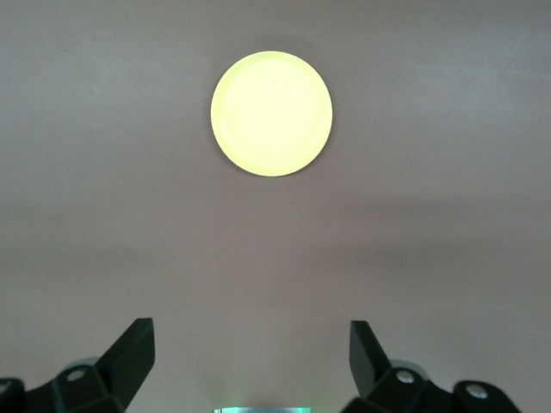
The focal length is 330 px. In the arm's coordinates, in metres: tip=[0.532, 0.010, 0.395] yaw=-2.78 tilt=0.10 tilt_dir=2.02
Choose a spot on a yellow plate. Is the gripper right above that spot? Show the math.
Yellow plate: pixel (270, 107)
Going straight down, the gripper lands at: (266, 193)
Offset right in the image ≈ 0.010 m
Offset up in the image ≈ 0.135 m
Image right, in the arm's axes = (cos(yaw), sin(yaw)) = (cos(-2.78), sin(-2.78)) = (-0.935, -0.354)
Image up, in the arm's axes = (-sin(yaw), cos(yaw)) = (0.354, -0.935)
Move = offset right × image right + offset up × image up = 0.010 × (-0.935, -0.354) + 0.135 × (0.354, -0.935) = (0.038, -0.130) m
Goal = tip + move = (0.532, 0.010) + (0.038, -0.130) = (0.570, -0.120) m
Distance to move = √(0.038² + (-0.130)²) = 0.135 m
Lined up (within 0.02 m)? 0.135 ≥ 0.02, so no
